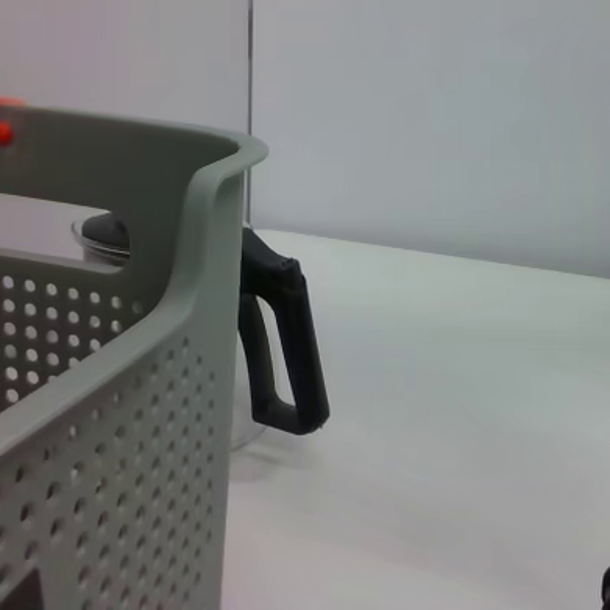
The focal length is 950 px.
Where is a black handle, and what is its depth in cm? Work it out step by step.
Location: (270, 275)
Edge pixels: (263, 242), (294, 435)
Apparent span = √((294 - 263)² + (435 - 242)²) = 195 px
True span ≈ 10.1 cm
Distance = focal length · true span / apparent span = 950 · 10.1 / 195 = 49.2 cm
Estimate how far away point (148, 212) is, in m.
0.368
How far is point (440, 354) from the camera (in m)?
0.655
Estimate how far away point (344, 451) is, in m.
0.520
